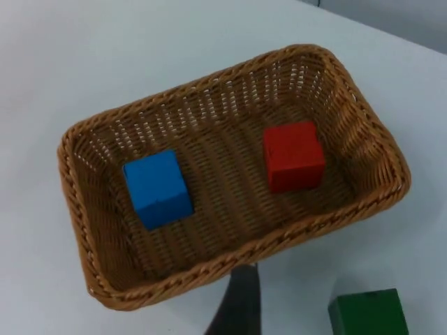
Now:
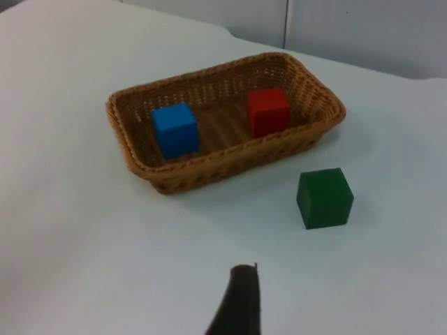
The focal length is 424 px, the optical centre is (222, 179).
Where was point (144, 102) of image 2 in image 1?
[116, 134]
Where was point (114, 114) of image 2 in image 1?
[69, 173]
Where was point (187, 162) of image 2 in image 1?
[172, 281]
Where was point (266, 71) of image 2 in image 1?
[293, 73]
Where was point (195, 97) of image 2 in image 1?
[189, 119]
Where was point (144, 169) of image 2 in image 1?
[109, 294]
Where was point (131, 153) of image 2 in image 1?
[91, 257]
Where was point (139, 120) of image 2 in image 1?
[110, 158]
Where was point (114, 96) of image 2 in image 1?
[69, 137]
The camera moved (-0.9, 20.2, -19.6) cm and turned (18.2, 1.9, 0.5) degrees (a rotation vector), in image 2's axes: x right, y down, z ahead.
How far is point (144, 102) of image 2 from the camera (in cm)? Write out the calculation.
In image 1: (116, 134)
Lens distortion: small
Corrected for the turn = (116, 134) rotated by (-18.2, -1.9, -0.5) degrees = (99, 271)
Parallax in y = 271 − 102 = 169 px
Pixels from centre = 271 − 179 = 92 px
Depth = (focal length × move down − pixels from centre × move ahead) ÷ parallax = (424 × 20.2 − 92 × (-19.6)) ÷ 169 = (8564.8 − (-1803.2)) ÷ 169 = 10368 ÷ 169 = 61.3 cm
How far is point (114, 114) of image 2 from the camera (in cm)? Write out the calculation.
In image 1: (69, 173)
Lens distortion: small
Corrected for the turn = (69, 173) rotated by (-18.2, -1.9, -0.5) degrees = (45, 314)
Parallax in y = 314 − 114 = 200 px
Pixels from centre = 314 − 179 = 135 px
Depth = (focal length × move down − pixels from centre × move ahead) ÷ parallax = (424 × 20.2 − 135 × (-19.6)) ÷ 200 = (8564.8 − (-2646)) ÷ 200 = 11210.8 ÷ 200 = 56.1 cm
